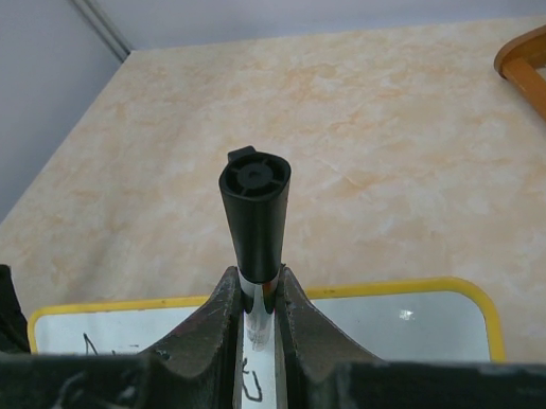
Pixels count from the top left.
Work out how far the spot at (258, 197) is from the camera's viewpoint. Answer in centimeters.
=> Close to 7.8 cm.
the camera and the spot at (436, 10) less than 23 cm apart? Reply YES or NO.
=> NO
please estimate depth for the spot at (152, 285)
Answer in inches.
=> Depth: 18.2 in.
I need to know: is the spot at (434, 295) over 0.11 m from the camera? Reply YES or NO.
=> YES
